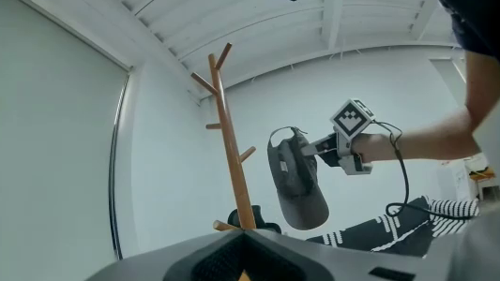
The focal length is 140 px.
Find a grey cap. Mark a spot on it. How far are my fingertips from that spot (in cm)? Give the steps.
Where the fingertips would meet: at (251, 221), depth: about 11.0 cm
Grey cap: at (291, 186), depth: about 39.2 cm
Forward = object depth - fingertip depth = 39.2 - 11.0 = 28.2 cm
Right of the fingertips: about 13.5 cm
Down from the fingertips: about 3.5 cm
Distance = sqrt(forward^2 + right^2 + down^2) = sqrt(28.2^2 + 13.5^2 + 3.5^2) = 31.5 cm
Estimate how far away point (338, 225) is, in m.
1.223
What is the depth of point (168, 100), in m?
1.322
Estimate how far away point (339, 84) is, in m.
1.498
